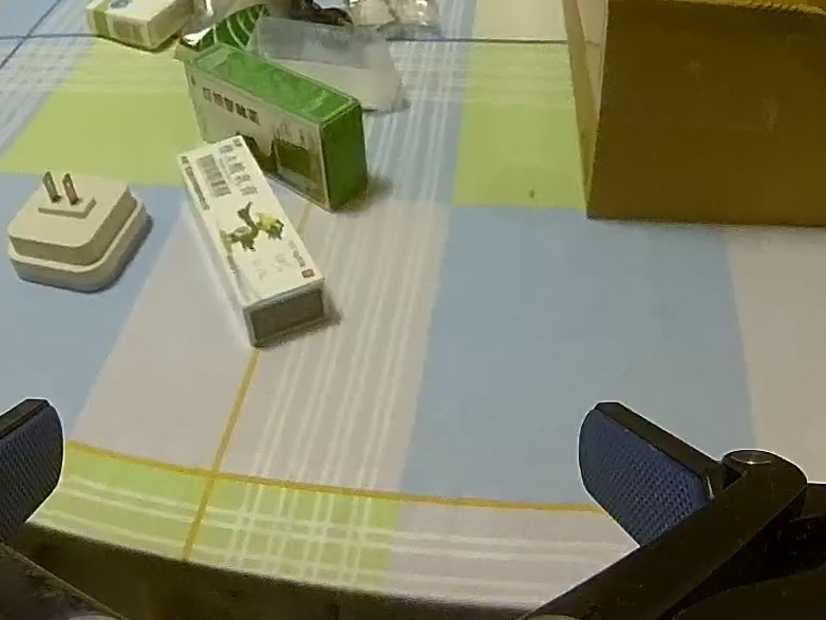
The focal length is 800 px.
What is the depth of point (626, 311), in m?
0.35
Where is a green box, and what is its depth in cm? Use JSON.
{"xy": [302, 129], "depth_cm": 39.7}
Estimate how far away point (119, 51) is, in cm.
58.5
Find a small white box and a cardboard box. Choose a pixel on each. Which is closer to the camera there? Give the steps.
Small white box: pixel (273, 281), depth ≈ 35.1 cm
Cardboard box: pixel (807, 76), depth ≈ 30.9 cm
Comparison: 30.9 < 35.1
Answer: cardboard box
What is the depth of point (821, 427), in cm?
28.3
